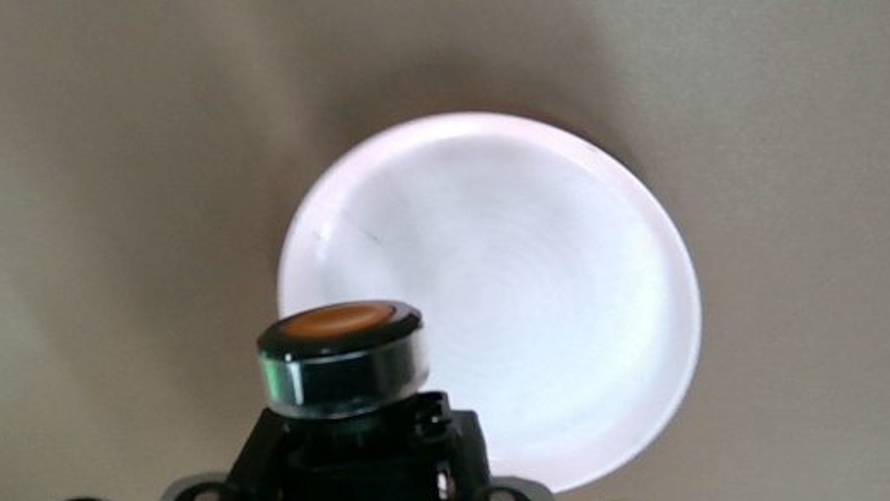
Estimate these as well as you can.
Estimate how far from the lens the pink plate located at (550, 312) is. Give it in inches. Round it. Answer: 12
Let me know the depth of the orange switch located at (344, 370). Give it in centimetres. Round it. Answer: 13
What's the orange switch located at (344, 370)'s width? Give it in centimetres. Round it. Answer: 3
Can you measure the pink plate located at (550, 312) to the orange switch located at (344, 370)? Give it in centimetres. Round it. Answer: 18
